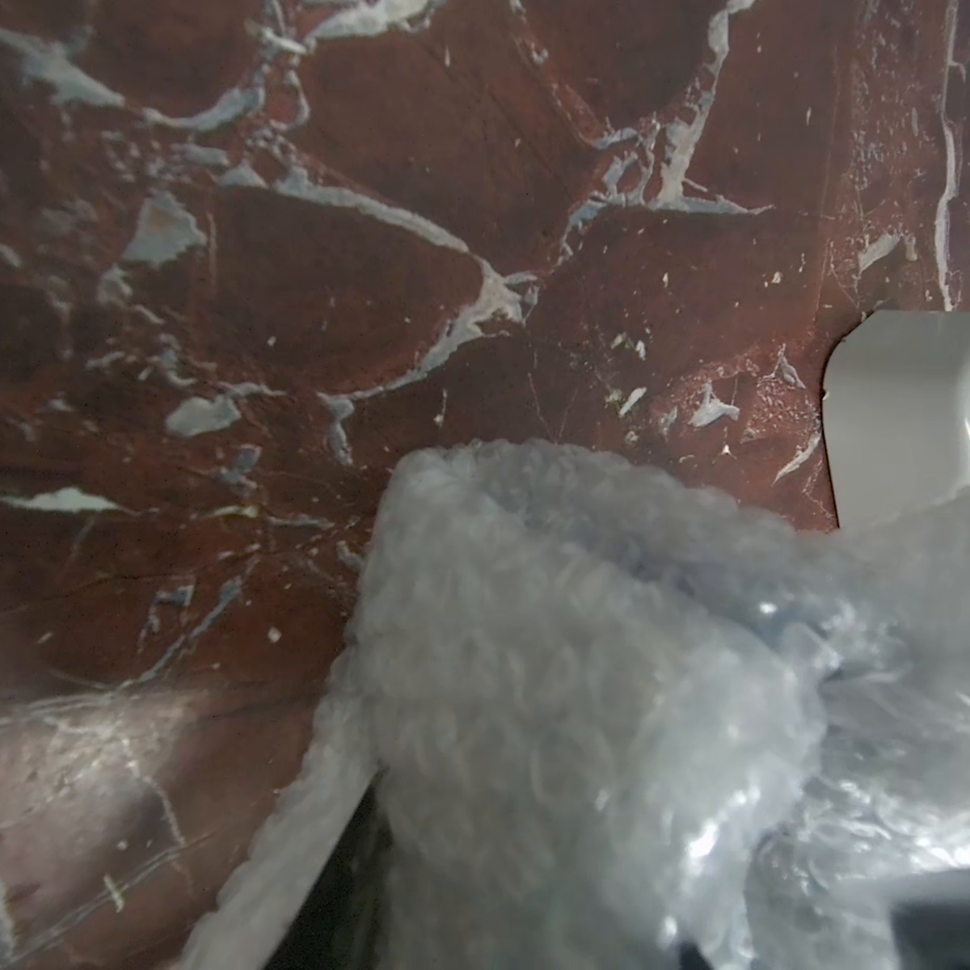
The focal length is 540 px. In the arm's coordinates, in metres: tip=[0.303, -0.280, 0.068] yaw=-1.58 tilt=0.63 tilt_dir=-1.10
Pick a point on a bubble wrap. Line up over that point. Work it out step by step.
Bubble wrap: at (626, 820)
Where the gripper would land: (372, 662)
Offset right in the picture ≈ -0.002 m
Offset up in the picture ≈ 0.020 m (measured in the arm's xy plane; from this camera angle, the point appears below the landing spot)
Picture right, in the arm's axes = (cos(yaw), sin(yaw)) = (cos(-1.58), sin(-1.58)) = (-0.009, -1.000)
Picture up, in the arm's axes = (-sin(yaw), cos(yaw)) = (1.000, -0.009)
Move = offset right × picture right + offset up × picture up = -0.002 × (-0.009, -1.000) + 0.020 × (1.000, -0.009) = (0.020, 0.002) m
Target = tip + move = (0.303, -0.280) + (0.020, 0.002) = (0.323, -0.278) m
Distance to move = √(0.020² + 0.002²) = 0.02010 m
Lined up already (within 0.02 m)? 0.02010 ≥ 0.02, so no
